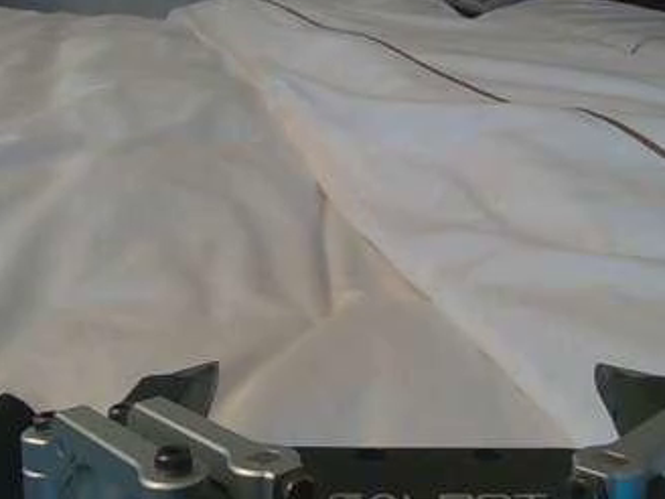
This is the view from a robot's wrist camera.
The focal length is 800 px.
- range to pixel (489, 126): 0.548 metres.
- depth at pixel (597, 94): 0.590 metres.
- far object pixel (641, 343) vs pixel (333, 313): Pixel (333, 313).
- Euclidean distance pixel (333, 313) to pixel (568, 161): 0.177 metres.
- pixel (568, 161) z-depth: 0.485 metres.
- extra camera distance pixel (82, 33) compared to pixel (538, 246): 0.740 metres.
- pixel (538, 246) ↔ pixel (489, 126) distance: 0.147 metres.
